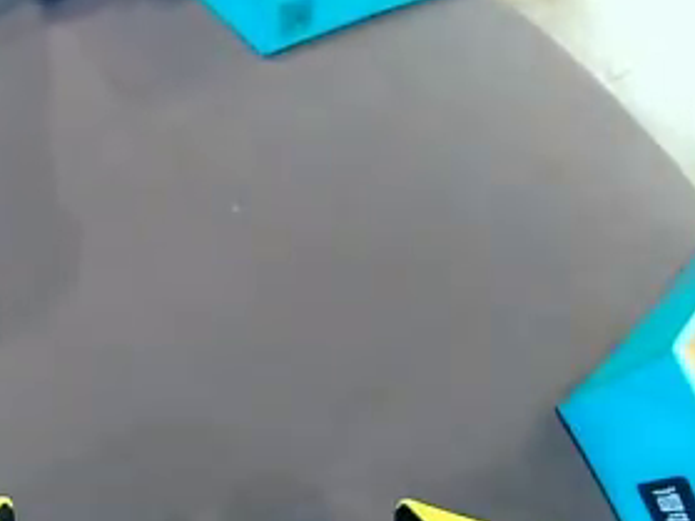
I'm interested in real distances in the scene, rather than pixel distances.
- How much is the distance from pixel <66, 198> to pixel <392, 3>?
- About 40.4 cm.
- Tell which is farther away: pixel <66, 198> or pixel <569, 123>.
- The farther one is pixel <569, 123>.
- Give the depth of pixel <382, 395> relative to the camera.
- Maybe 35.7 cm.
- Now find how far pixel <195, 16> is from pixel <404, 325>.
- ~39.9 cm
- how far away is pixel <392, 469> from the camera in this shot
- Approximately 33.4 cm.
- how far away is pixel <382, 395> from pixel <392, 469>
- That's roughly 5.2 cm.
